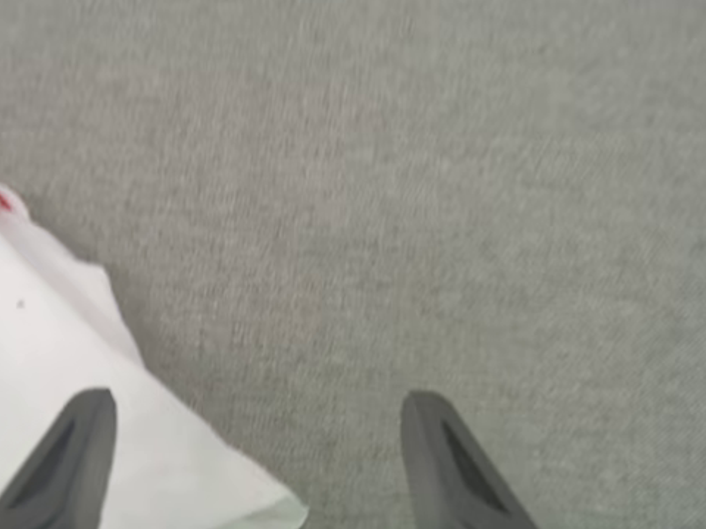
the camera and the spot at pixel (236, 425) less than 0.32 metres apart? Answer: yes
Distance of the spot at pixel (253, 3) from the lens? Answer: 0.23 metres
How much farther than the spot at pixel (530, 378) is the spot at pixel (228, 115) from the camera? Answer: 0.03 metres
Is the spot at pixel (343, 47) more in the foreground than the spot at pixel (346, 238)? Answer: no
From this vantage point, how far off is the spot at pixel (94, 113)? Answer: 0.21 metres
